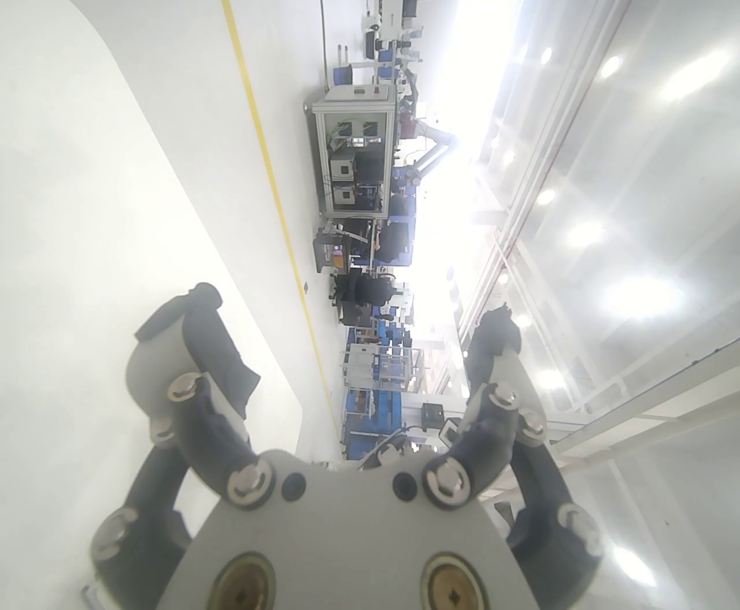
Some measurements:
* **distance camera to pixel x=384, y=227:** 147.6 inches
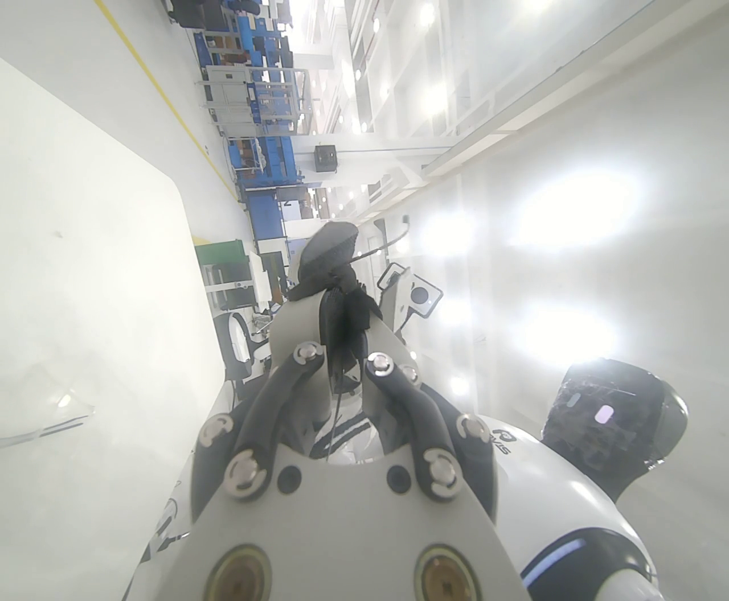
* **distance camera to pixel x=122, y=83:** 72.1 inches
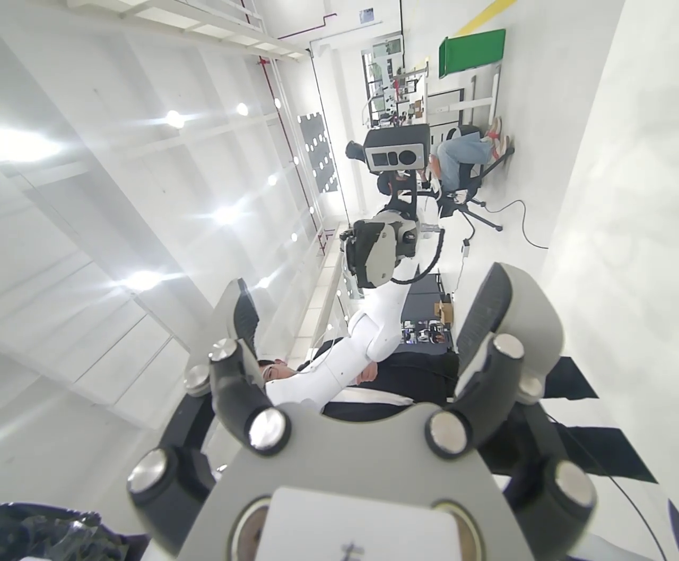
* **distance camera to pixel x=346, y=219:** 271.7 inches
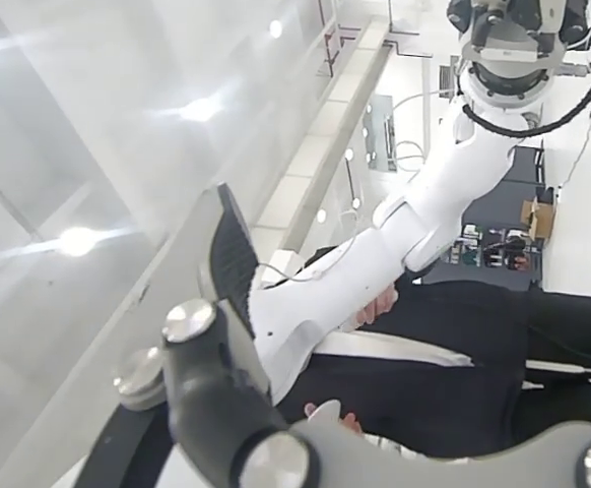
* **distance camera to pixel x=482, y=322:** 39.5 inches
